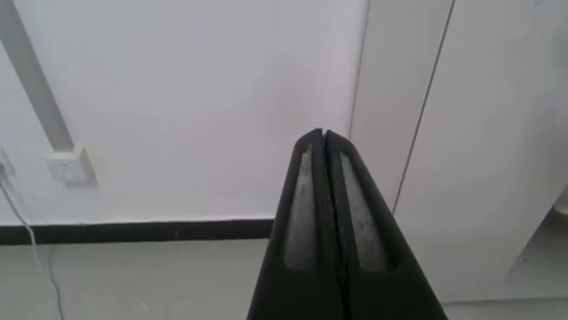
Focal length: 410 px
How far back from the lens is point (11, 96)? [centimetres] Just the number.

64.5

How far back from the lens is point (553, 34)? [centimetres] Just the number.

36.9

How far back from the lens is point (457, 129)? [centimetres] Just the number.

43.5

How far back from the lens is point (38, 189)? [centimetres] Just the number.

77.2

How far back from the lens is point (212, 185)? [centimetres] Just the number.

79.6

How far back from the lens is point (67, 267)? [centimetres] Just the number.

83.7

